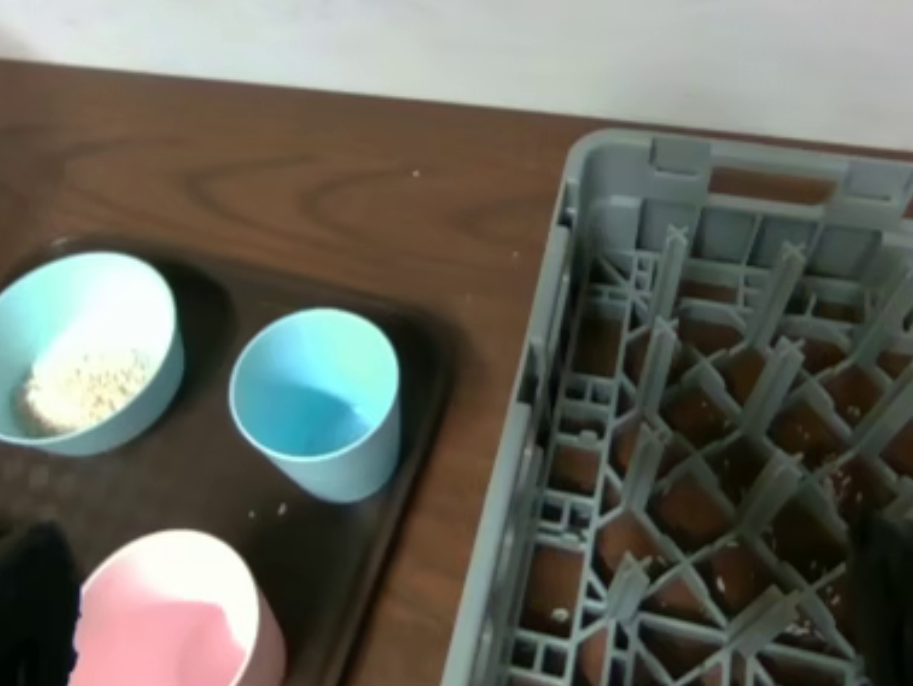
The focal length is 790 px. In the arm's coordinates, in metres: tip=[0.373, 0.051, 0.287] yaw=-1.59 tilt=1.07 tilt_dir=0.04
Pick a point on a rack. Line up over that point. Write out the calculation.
Rack: at (817, 423)
Going straight down, the gripper lands: below the picture
Offset right in the picture: about 0.159 m
Offset up in the picture: about 0.158 m
Picture right, in the arm's axes = (cos(yaw), sin(yaw)) = (cos(-1.59), sin(-1.59)) = (-0.019, -1.000)
Picture up, in the arm's axes = (-sin(yaw), cos(yaw)) = (1.000, -0.019)
Move = offset right * picture right + offset up * picture up = 0.159 * (-0.019, -1.000) + 0.158 * (1.000, -0.019) = (0.155, -0.162) m
Goal = tip + move = (0.373, 0.051) + (0.155, -0.162) = (0.528, -0.111) m
Distance to move = sqrt(0.155^2 + (-0.162)^2) = 0.224 m
Lined up already (within 0.02 m)? 0.224 >= 0.02, so no
